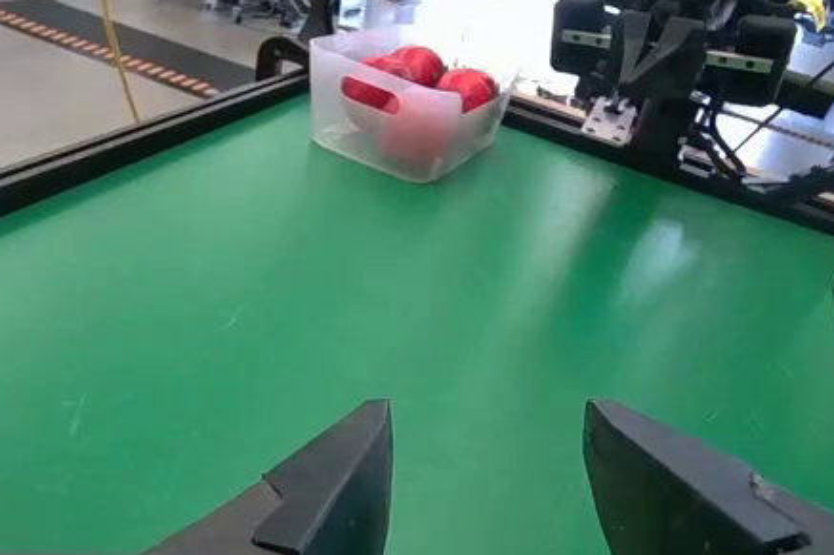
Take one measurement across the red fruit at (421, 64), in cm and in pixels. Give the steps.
True span ≈ 4.6 cm
Opposite edges: (404, 47), (437, 79)
Span in the image = sqrt((437 - 404)^2 + (79 - 47)^2) = 46 px
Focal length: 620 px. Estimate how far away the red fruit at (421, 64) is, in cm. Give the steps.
Depth = focal length * true span / span in the image = 620 * 4.6 / 46 = 62.0 cm
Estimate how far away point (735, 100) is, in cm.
48.6
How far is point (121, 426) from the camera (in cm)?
26.8
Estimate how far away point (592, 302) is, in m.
0.435
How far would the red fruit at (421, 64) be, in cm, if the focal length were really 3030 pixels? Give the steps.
Depth = focal length * true span / span in the image = 3030 * 4.6 / 46 = 303.0 cm
